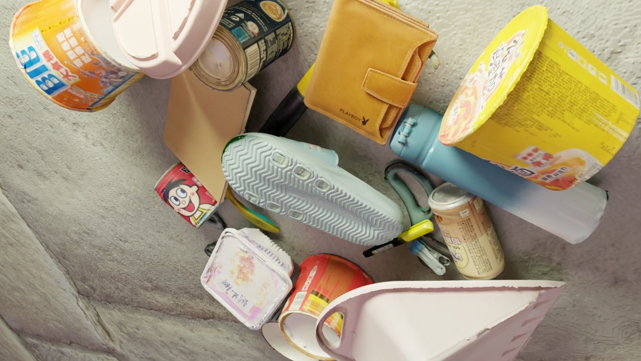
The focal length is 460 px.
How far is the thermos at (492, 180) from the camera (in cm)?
48.6
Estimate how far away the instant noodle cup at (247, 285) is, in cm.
75.6
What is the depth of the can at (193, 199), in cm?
72.7
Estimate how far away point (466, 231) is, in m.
0.517
